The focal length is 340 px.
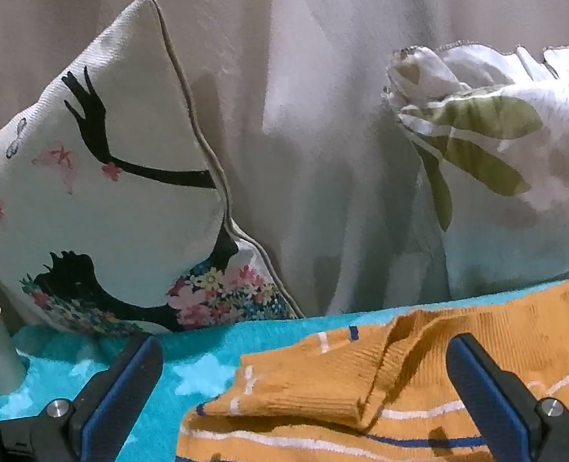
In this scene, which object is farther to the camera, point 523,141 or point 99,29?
point 99,29

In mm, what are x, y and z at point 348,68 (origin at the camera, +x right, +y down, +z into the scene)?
(50, -133, 249)

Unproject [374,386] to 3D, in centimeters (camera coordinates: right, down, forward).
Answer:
(4.4, 7.9, 15.3)

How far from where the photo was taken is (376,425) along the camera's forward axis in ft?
0.479

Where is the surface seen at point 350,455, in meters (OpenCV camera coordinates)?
(0.027, 0.098, 0.122)

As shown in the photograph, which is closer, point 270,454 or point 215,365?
point 270,454

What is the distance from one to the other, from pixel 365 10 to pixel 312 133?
0.118 metres

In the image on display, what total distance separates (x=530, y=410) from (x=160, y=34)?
9.68 inches

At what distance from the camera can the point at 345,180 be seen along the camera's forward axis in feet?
0.941

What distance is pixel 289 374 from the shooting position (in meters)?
0.167

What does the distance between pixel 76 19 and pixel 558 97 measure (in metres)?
0.442

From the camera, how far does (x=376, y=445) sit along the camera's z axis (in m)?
0.130

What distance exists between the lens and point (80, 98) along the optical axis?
0.564ft

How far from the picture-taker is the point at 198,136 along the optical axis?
0.749 ft

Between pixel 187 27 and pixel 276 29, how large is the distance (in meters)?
0.076

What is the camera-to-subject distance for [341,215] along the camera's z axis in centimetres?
30.5

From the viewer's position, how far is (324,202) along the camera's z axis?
0.301m

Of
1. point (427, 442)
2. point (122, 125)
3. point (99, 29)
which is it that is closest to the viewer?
point (427, 442)

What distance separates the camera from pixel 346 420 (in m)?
0.141

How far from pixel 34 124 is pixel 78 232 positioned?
0.089 meters

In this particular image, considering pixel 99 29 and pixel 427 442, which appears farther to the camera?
pixel 99 29

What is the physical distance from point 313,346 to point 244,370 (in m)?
0.047

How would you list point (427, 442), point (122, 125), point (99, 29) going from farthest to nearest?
point (99, 29)
point (122, 125)
point (427, 442)
